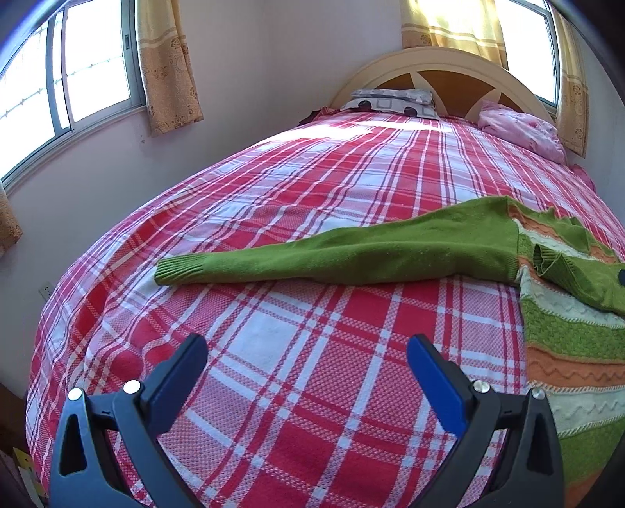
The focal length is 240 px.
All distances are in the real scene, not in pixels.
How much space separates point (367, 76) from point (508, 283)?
178.1 centimetres

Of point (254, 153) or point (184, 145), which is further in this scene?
point (184, 145)

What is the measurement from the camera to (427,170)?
384mm

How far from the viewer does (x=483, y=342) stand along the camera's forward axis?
0.468ft

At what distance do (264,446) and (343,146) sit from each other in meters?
0.596

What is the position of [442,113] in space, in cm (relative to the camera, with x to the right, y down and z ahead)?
(94.7, -105.9, 119.7)

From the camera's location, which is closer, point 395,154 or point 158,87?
point 395,154

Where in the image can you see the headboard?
(441, 68)

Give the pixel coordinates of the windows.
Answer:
(94, 59)

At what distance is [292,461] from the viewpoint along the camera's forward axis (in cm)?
10.4

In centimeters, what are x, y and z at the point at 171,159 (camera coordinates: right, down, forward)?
(-76.8, -61.4, 111.5)

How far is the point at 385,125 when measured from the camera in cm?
80.4

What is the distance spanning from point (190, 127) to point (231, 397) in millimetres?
1497

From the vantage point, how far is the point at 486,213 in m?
0.257

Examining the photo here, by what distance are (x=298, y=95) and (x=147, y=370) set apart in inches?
82.85

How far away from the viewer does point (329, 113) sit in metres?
1.497

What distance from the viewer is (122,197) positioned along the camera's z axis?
0.942 metres

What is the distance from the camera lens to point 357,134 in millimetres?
666

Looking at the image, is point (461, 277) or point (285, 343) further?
point (461, 277)
